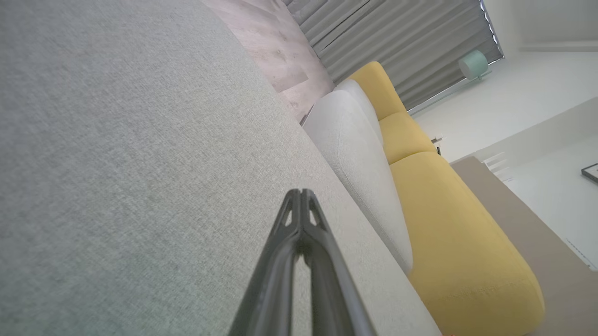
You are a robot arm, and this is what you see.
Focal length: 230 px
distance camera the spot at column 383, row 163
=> 109.8 cm
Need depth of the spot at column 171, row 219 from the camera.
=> 13.9 cm
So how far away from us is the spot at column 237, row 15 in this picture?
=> 144.9 cm
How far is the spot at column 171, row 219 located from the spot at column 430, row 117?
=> 316.8 cm
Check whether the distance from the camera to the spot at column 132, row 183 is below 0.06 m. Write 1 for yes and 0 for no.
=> 0
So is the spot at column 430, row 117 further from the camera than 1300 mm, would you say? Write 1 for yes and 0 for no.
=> 1
